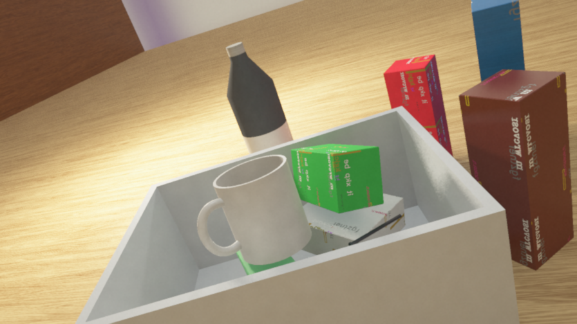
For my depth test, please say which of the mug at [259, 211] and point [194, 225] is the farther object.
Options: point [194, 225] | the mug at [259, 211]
point [194, 225]

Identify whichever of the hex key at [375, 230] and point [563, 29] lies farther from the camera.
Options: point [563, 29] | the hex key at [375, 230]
point [563, 29]

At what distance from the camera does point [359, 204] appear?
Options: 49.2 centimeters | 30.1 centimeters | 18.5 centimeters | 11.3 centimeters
49.2 centimeters

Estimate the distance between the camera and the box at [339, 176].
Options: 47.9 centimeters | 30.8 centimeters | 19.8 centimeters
47.9 centimeters

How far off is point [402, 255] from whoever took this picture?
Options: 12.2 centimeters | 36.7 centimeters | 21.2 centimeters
36.7 centimeters

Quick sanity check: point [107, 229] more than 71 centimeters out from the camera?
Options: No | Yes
Yes

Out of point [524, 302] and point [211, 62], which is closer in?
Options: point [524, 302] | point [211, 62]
point [524, 302]

